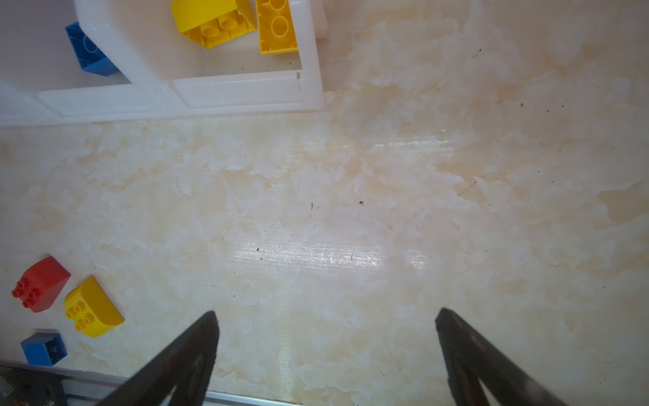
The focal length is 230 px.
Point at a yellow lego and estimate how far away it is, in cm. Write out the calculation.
Pixel: (91, 309)
Edges: (74, 289), (105, 332)
Size in pixels = √((105 − 74)² + (332 − 289)²) = 53 px
Real size ≈ 5.8 cm
Distance = focal length × real size ÷ size in pixels = 230 × 5.8 ÷ 53 = 25.2 cm
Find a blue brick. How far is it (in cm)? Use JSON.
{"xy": [93, 61], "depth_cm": 19.1}
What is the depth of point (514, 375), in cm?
6.2
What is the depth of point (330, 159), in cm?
20.0
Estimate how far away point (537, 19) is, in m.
0.159
